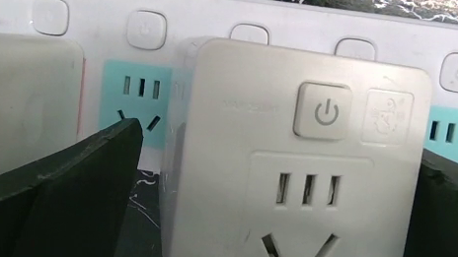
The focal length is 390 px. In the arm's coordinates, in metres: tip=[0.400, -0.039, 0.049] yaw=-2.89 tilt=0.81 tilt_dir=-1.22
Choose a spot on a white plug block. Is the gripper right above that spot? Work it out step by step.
White plug block: pixel (293, 150)
Spot straight below the gripper: (252, 135)
Offset right in the image ≈ 0.016 m
Offset up in the image ≈ 0.009 m, ignoring height (the point only appears below the landing spot because of the viewpoint)
Image right, in the arm's axes = (cos(yaw), sin(yaw)) = (cos(-2.89), sin(-2.89)) = (-0.969, -0.249)
Image up, in the arm's axes = (-sin(yaw), cos(yaw)) = (0.249, -0.969)
Move = offset right * image right + offset up * image up = 0.016 * (-0.969, -0.249) + 0.009 * (0.249, -0.969) = (-0.013, -0.013) m
Target = tip + move = (0.400, -0.039) + (-0.013, -0.013) = (0.387, -0.052) m
Length of the move = sqrt((-0.013)^2 + (-0.013)^2) = 0.018 m
Lined up (within 0.02 m)? 0.018 < 0.02, so yes
